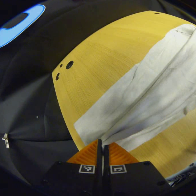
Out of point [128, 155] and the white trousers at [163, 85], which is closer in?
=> Of point [128, 155] and the white trousers at [163, 85], the one in front from the camera's view is point [128, 155].
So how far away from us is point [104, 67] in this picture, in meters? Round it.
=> The distance from the camera to point [104, 67] is 0.20 meters.
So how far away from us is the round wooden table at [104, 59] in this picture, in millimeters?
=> Relative to the camera, the round wooden table at [104, 59] sits at a depth of 210 millimeters.
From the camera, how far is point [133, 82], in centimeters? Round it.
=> Along the camera's viewing axis, point [133, 82] is 14 centimeters out.
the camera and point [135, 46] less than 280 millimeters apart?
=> Yes.
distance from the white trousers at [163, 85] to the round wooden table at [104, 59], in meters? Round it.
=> Between the white trousers at [163, 85] and the round wooden table at [104, 59], the distance is 0.16 meters.
